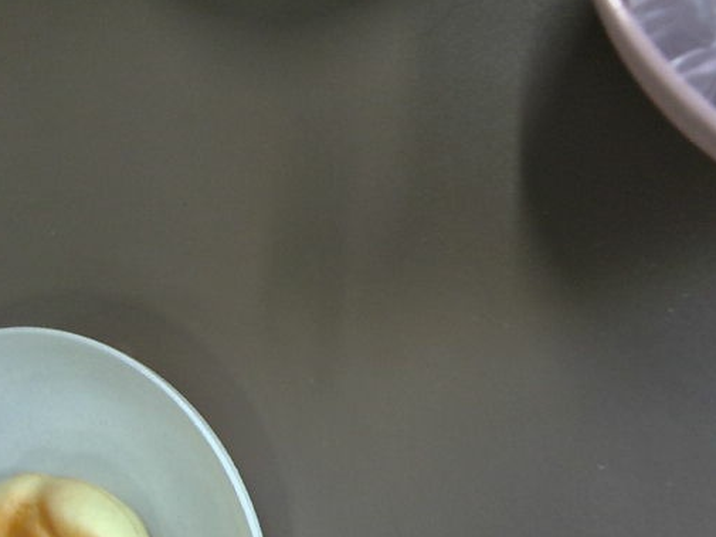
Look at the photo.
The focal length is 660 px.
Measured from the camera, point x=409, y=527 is 24 cm away.
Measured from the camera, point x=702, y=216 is 22 cm away.
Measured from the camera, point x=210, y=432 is 25 cm away.
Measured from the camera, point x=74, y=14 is 29 cm away.
